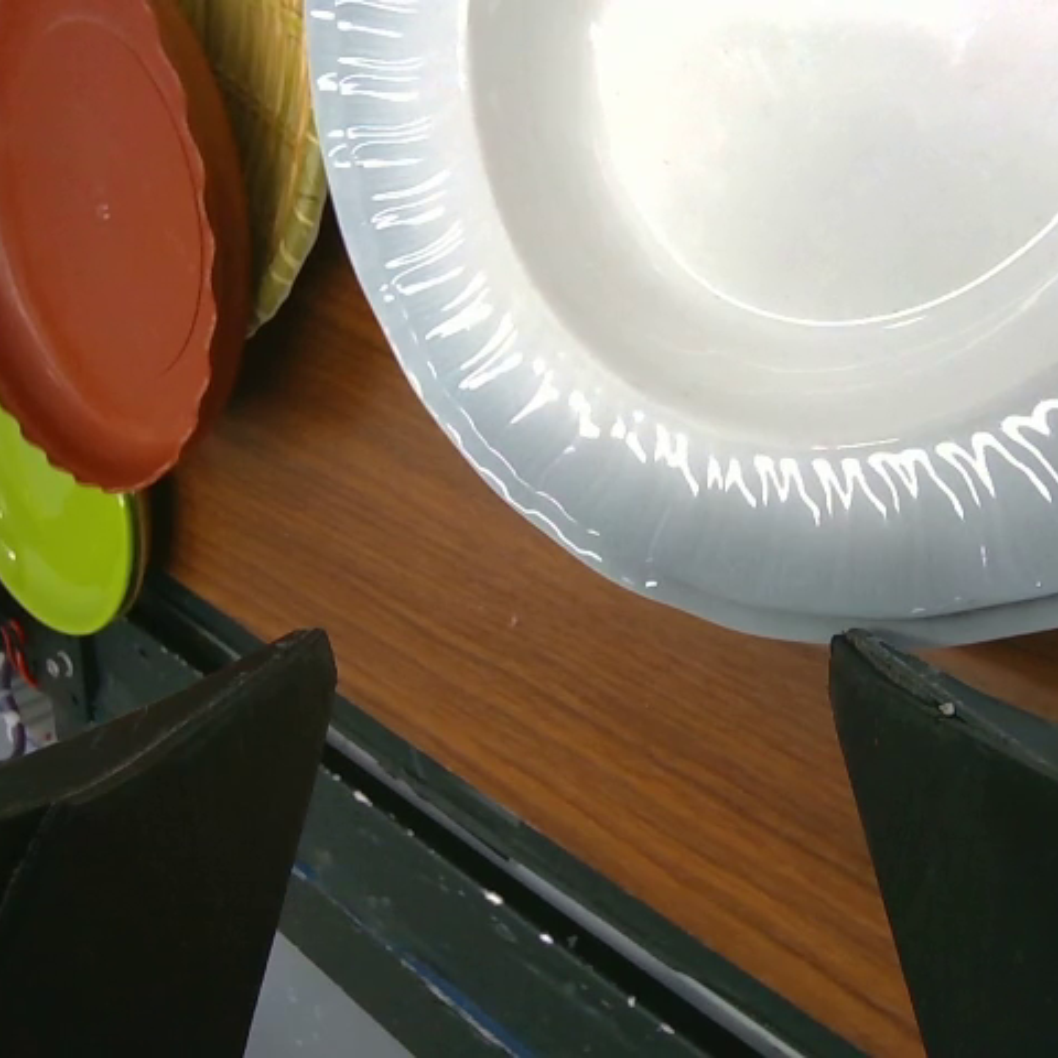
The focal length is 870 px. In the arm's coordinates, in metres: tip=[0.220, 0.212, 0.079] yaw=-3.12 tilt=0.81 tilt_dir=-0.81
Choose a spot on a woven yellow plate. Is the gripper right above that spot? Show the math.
Woven yellow plate: at (254, 42)
Where the gripper would land: (655, 600)
Offset right in the picture ~ -0.141 m
Offset up in the picture ~ 0.120 m
Picture right, in the arm's axes = (cos(yaw), sin(yaw)) = (cos(-3.12), sin(-3.12)) = (-1.000, -0.022)
Picture up, in the arm's axes = (-sin(yaw), cos(yaw)) = (0.022, -1.000)
Move = offset right * picture right + offset up * picture up = -0.141 * (-1.000, -0.022) + 0.120 * (0.022, -1.000) = (0.144, -0.117) m
Target = tip + move = (0.220, 0.212) + (0.144, -0.117) = (0.364, 0.095) m
Length of the move = sqrt(0.144**2 + (-0.117)**2) = 0.186 m
Lined up (within 0.02 m)? 0.186 >= 0.02, so no
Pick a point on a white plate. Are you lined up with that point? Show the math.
White plate: at (818, 307)
Where the gripper would land: (655, 600)
Offset right in the picture ~ 0.021 m
Offset up in the picture ~ 0.056 m
Picture right, in the arm's axes = (cos(yaw), sin(yaw)) = (cos(-3.12), sin(-3.12)) = (-1.000, -0.022)
Picture up, in the arm's axes = (-sin(yaw), cos(yaw)) = (0.022, -1.000)
Move = offset right * picture right + offset up * picture up = 0.021 * (-1.000, -0.022) + 0.056 * (0.022, -1.000) = (-0.020, -0.056) m
Target = tip + move = (0.220, 0.212) + (-0.020, -0.056) = (0.200, 0.156) m
Length of the move = sqrt((-0.020)**2 + (-0.056)**2) = 0.059 m
Lined up (within 0.02 m)? 0.059 >= 0.02, so no
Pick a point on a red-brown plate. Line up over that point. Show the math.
Red-brown plate: at (73, 155)
Where the gripper would land: (655, 600)
Offset right in the picture ~ -0.225 m
Offset up in the picture ~ 0.097 m
Picture right, in the arm's axes = (cos(yaw), sin(yaw)) = (cos(-3.12), sin(-3.12)) = (-1.000, -0.022)
Picture up, in the arm's axes = (-sin(yaw), cos(yaw)) = (0.022, -1.000)
Move = offset right * picture right + offset up * picture up = -0.225 * (-1.000, -0.022) + 0.097 * (0.022, -1.000) = (0.227, -0.092) m
Target = tip + move = (0.220, 0.212) + (0.227, -0.092) = (0.447, 0.120) m
Length of the move = sqrt(0.227**2 + (-0.092)**2) = 0.245 m
Already lined up (within 0.02 m)? 0.245 >= 0.02, so no
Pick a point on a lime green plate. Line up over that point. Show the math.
Lime green plate: at (65, 541)
Where the gripper would land: (655, 600)
Offset right in the picture ~ -0.316 m
Offset up in the picture ~ -0.053 m, after correcting for the viewing angle (in raw pixels, the point is above the landing spot)
Picture right, in the arm's axes = (cos(yaw), sin(yaw)) = (cos(-3.12), sin(-3.12)) = (-1.000, -0.022)
Picture up, in the arm's axes = (-sin(yaw), cos(yaw)) = (0.022, -1.000)
Move = offset right * picture right + offset up * picture up = -0.316 * (-1.000, -0.022) + (-0.053) * (0.022, -1.000) = (0.315, 0.060) m
Target = tip + move = (0.220, 0.212) + (0.315, 0.060) = (0.535, 0.272) m
Length of the move = sqrt(0.315**2 + 0.060**2) = 0.321 m
Already lined up (within 0.02 m)? 0.321 >= 0.02, so no
